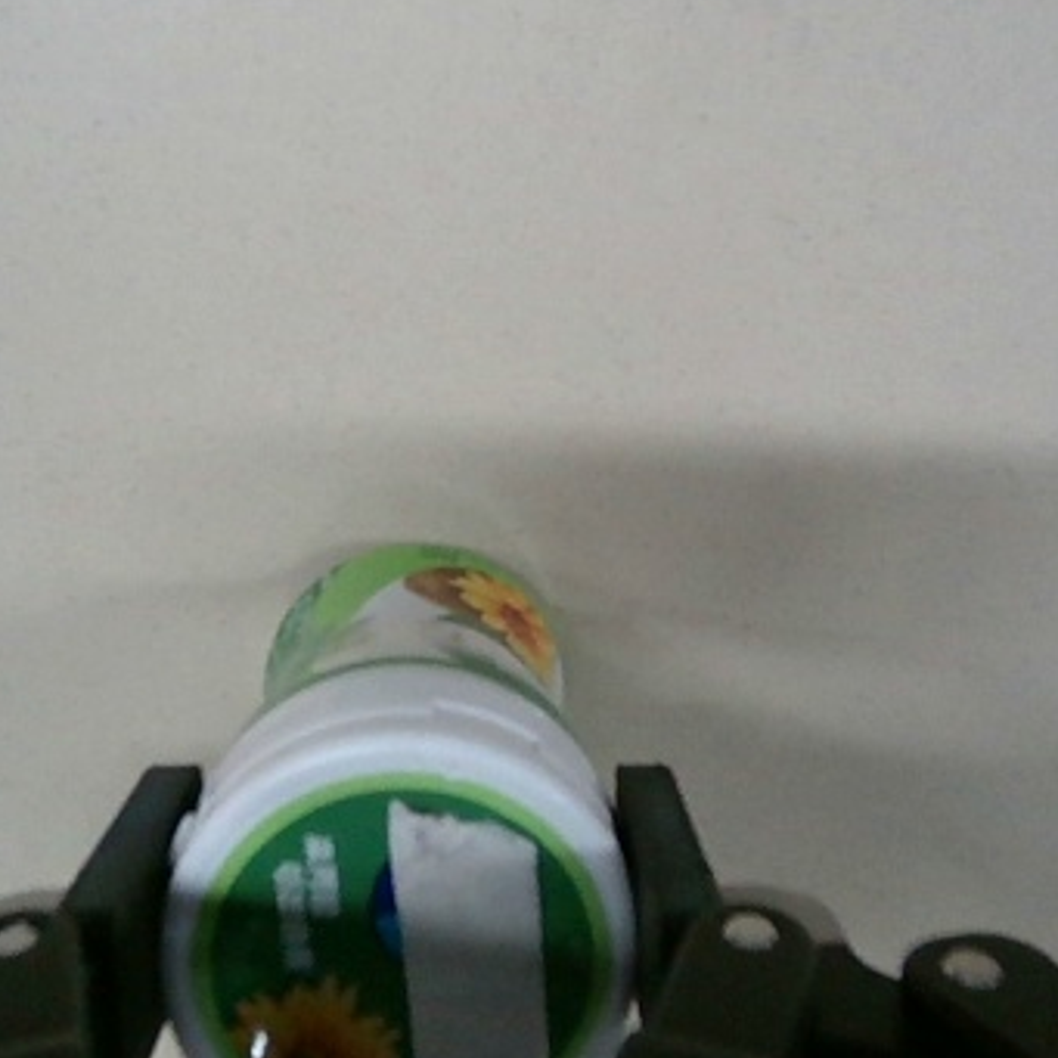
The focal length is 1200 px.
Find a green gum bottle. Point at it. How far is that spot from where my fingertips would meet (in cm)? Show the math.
Where the fingertips would meet: pixel (414, 810), depth ≈ 15.5 cm
Green gum bottle: pixel (404, 898), depth ≈ 12.9 cm
Ahead = object depth - fingertip depth = 12.9 - 15.5 = -2.6 cm
Right of the fingertips ≈ 0.1 cm
Down from the fingertips ≈ 0.1 cm
Distance = sqrt(ahead^2 + right^2 + down^2) = sqrt((-2.6)^2 + 0.1^2 + 0.1^2) = 2.6 cm
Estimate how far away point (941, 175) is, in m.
0.199
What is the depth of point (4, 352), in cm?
20.8
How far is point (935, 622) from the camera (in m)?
0.209
